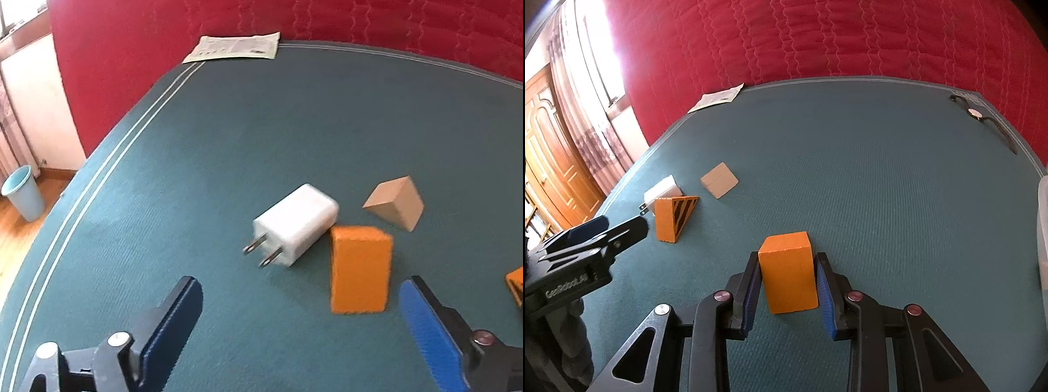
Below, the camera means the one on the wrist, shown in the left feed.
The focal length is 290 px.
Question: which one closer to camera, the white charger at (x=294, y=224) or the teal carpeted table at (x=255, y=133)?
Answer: The white charger

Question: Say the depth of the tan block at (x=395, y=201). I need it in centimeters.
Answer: 18.1 centimeters

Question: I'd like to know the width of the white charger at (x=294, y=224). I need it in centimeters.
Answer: 3.2 centimeters

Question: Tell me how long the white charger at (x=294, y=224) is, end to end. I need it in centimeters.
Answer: 5.1 centimeters

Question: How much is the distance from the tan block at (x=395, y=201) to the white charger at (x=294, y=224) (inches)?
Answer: 2.7 inches

